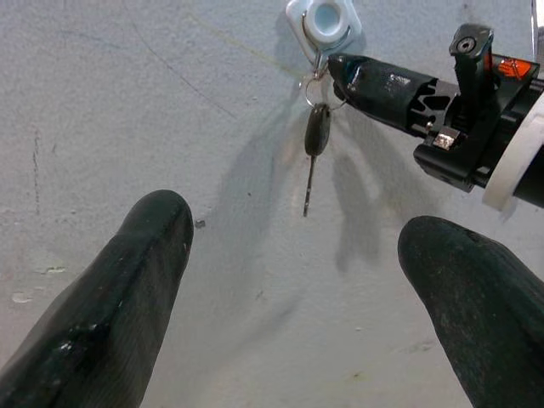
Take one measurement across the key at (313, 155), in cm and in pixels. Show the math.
Real size ≈ 9.0 cm
Endpoints: (305, 216), (321, 102)
Size in pixels = √((321 − 305)² + (216 − 102)²) = 115 px
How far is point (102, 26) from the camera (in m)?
0.208
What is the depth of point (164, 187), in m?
0.249
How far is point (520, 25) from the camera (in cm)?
25.7
